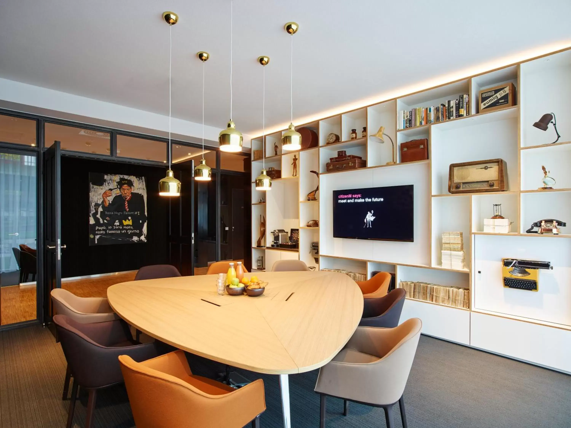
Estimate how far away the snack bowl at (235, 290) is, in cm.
271.7
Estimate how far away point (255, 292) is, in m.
2.66
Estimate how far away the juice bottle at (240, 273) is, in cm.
297.3
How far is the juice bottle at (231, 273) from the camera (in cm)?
285.4
